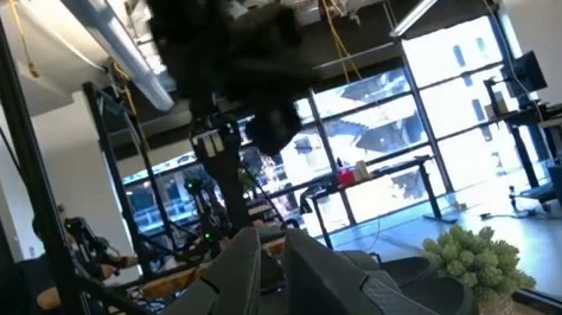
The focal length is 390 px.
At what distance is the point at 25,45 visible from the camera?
2808 mm

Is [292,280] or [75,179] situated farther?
[75,179]

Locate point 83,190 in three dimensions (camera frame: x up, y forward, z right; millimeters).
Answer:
(-299, 3392, -1827)

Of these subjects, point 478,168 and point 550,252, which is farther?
point 478,168

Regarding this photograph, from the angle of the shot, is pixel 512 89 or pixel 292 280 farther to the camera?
pixel 512 89

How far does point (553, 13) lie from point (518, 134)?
1.151m

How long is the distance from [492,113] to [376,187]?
1.200 m

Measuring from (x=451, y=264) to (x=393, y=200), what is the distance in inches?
141.05

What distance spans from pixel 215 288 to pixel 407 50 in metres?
4.561

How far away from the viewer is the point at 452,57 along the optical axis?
432.7 cm

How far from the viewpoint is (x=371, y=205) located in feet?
13.000

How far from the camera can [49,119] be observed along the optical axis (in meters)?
3.443

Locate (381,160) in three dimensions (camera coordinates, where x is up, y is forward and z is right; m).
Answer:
(-0.037, 4.162, 1.037)

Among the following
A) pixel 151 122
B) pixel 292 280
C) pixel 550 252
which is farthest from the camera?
pixel 151 122

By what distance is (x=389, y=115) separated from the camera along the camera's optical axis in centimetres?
422.4

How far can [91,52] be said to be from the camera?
3.233 m

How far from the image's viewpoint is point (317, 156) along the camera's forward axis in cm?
405.9

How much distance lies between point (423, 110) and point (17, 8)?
12.322 ft

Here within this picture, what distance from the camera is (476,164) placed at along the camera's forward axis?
4221 millimetres

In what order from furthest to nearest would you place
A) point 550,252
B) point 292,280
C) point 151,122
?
point 151,122 → point 550,252 → point 292,280

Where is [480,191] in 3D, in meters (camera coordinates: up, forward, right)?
(-0.354, 4.143, 2.041)

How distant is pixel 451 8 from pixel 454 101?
0.973m

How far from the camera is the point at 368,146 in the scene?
4.164 m
